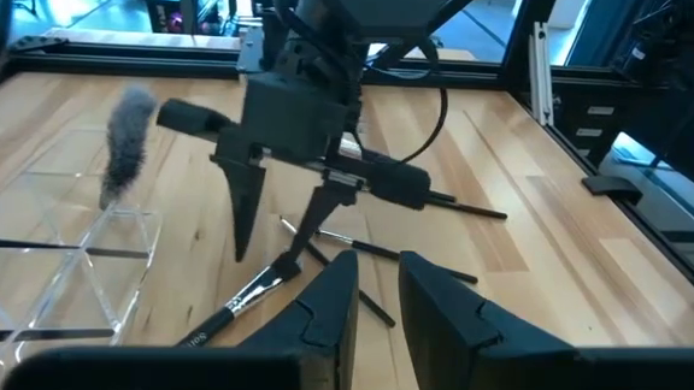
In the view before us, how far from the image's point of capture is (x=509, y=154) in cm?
47.2

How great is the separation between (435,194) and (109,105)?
40.8cm

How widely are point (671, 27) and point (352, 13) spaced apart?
643 mm

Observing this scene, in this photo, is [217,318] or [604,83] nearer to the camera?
[217,318]

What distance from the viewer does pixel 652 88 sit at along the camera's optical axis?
0.64 metres

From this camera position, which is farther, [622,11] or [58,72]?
[622,11]

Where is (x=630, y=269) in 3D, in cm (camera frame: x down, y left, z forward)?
(6.5, -24.8, 33.8)

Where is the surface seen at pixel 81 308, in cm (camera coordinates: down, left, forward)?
(7.8, 18.2, 26.2)

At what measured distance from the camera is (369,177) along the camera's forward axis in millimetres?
247

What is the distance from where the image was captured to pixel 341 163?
0.25m

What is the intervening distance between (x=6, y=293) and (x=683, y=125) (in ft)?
8.71

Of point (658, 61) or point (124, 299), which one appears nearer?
point (124, 299)

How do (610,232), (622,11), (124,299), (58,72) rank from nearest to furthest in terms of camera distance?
(124,299)
(610,232)
(58,72)
(622,11)

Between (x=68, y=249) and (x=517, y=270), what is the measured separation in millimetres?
363

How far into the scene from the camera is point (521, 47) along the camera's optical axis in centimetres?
57.6

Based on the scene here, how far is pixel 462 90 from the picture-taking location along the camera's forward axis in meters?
0.60

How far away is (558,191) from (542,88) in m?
0.20

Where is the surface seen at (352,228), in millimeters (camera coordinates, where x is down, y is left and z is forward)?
(30, -5, 348)

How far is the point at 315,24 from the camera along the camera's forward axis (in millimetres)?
215

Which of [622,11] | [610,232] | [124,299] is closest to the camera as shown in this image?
[124,299]

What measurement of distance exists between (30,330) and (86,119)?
286 mm

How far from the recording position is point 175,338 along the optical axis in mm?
252

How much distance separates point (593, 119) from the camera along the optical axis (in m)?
0.66
